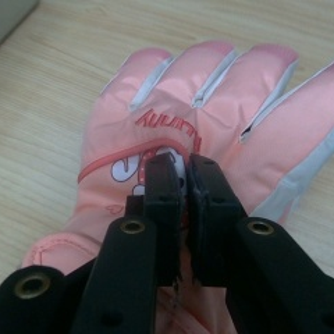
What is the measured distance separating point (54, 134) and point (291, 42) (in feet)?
0.73

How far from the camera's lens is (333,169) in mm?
219

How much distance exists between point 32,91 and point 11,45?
0.06m

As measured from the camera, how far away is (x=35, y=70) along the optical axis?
25.0 cm

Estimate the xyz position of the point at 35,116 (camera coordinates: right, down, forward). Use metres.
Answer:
(-0.102, -0.039, 0.228)

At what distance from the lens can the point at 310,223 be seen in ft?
0.65

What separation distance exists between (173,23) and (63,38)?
0.340 feet

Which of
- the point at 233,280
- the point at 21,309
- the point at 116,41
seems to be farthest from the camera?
the point at 116,41

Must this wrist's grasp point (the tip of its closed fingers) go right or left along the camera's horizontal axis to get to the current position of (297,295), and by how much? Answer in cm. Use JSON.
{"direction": "right", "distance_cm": 2.0}

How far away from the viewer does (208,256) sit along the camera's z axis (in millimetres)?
81

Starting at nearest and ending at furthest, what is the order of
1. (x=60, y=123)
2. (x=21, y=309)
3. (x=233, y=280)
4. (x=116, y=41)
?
(x=21, y=309) < (x=233, y=280) < (x=60, y=123) < (x=116, y=41)

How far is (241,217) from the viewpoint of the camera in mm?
80

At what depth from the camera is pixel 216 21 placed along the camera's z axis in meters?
0.29

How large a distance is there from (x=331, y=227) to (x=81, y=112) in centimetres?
19.3

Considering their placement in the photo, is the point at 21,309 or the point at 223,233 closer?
the point at 21,309

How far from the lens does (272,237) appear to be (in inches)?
2.78

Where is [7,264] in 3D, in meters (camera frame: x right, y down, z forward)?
(-0.096, 0.059, 0.175)

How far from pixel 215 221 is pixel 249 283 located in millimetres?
18

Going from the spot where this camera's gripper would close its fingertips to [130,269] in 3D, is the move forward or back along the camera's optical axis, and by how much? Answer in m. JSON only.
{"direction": "back", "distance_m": 0.054}

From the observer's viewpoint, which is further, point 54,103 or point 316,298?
point 54,103

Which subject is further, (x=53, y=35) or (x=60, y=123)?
(x=53, y=35)

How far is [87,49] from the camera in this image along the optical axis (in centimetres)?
26.4

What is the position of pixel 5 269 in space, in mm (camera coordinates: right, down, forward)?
(-97, 61, 174)

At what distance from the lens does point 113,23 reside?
282mm

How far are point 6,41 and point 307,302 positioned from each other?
306 mm

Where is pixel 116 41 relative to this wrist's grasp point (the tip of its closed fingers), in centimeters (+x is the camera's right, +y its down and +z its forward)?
(-4.8, -12.3, 15.8)

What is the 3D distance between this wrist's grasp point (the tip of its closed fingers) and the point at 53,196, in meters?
0.12
